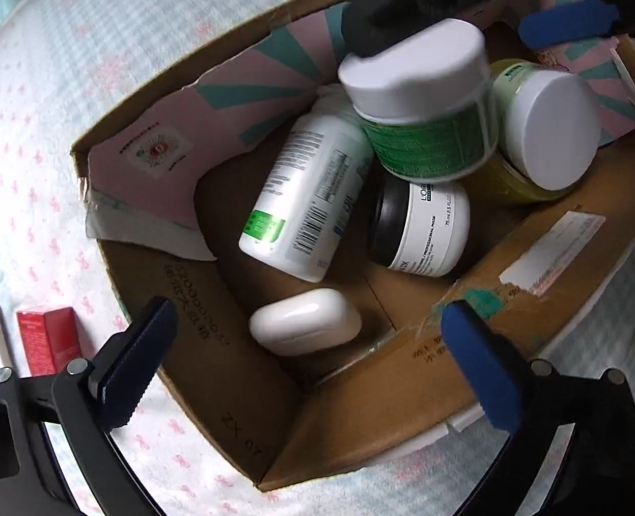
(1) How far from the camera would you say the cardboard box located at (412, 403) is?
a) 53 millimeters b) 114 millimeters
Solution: b
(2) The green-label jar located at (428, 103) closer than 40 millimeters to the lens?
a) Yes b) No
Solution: b
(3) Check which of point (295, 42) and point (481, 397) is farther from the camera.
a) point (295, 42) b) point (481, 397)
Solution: a
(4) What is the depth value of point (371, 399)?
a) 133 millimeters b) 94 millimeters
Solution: a
